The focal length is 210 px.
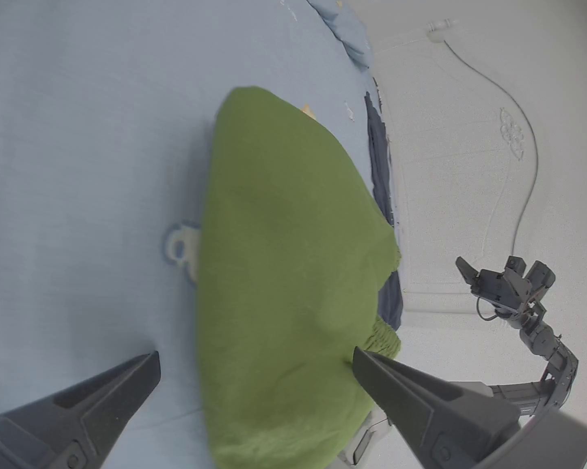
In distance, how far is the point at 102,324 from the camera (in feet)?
0.191

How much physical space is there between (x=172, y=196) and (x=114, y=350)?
77 mm

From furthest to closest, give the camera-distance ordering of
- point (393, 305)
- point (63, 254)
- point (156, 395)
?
point (393, 305)
point (156, 395)
point (63, 254)

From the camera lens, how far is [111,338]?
0.198 ft

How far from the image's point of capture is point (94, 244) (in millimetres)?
60

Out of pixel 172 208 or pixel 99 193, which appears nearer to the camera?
pixel 99 193

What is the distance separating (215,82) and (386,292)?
0.531 meters

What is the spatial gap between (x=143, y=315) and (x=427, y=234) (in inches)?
37.25

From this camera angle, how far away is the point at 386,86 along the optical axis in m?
0.906

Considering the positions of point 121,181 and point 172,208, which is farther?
point 172,208

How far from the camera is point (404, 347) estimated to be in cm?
79.0

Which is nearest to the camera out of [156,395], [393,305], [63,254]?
[63,254]

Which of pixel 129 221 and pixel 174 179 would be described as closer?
pixel 129 221

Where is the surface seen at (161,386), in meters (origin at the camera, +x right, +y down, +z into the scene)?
(-0.062, 0.074, 0.073)

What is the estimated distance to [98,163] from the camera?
6.3 cm

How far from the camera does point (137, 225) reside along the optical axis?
7.7 centimetres

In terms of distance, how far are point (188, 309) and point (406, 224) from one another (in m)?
0.923

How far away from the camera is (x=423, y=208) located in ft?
2.662

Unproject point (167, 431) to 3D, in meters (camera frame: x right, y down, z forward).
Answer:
(-0.061, 0.103, 0.068)

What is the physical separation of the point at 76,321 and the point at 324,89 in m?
0.386

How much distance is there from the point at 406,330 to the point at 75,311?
1009mm

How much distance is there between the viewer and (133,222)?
0.248 ft

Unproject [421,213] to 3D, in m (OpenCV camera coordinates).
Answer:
(0.529, -0.093, 0.815)
